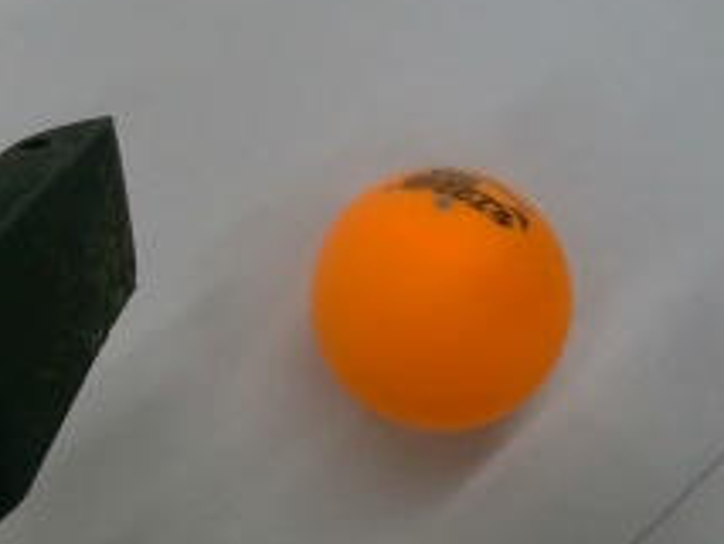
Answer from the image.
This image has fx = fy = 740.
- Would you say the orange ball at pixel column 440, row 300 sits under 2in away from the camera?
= Nope.
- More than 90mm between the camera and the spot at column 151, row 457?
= Yep.
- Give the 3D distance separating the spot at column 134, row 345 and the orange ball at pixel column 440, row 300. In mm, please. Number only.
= 59
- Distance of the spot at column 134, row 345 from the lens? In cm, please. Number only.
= 12.8
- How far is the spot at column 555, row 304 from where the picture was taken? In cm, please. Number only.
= 10.4
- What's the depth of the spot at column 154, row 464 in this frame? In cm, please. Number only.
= 12.3
